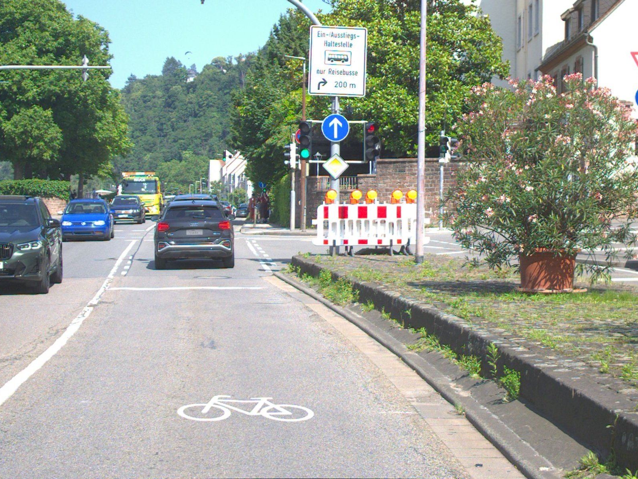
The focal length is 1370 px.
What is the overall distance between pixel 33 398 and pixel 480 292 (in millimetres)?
7230

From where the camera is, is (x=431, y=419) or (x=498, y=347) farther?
(x=498, y=347)

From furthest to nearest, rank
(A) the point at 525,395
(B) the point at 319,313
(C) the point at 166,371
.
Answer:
(B) the point at 319,313
(C) the point at 166,371
(A) the point at 525,395

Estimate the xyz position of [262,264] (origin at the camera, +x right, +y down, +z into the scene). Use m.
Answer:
(-1.26, 0.56, 30.18)

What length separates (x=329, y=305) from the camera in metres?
20.0

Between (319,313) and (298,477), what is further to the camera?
(319,313)

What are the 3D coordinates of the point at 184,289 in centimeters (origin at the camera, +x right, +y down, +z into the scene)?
(-226, 84, 2291)

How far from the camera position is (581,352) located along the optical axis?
10006mm

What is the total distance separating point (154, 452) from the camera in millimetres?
8335

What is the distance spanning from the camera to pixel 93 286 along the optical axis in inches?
950

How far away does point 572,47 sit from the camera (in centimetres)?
5401

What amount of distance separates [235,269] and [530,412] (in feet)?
65.9

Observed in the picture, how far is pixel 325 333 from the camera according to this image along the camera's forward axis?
1595 centimetres

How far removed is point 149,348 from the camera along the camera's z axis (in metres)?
14.4

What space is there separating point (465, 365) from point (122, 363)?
3.38 m

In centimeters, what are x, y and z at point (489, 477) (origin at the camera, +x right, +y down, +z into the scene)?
(96, 133, 771)

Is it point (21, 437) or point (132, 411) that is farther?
point (132, 411)

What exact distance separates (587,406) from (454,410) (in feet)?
6.97

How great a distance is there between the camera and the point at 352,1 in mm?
52334

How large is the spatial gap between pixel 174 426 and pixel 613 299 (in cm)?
773

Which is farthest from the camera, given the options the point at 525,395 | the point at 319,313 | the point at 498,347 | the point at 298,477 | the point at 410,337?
the point at 319,313

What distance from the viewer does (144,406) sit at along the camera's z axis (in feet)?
33.7

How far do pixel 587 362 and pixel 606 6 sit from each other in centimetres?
4478
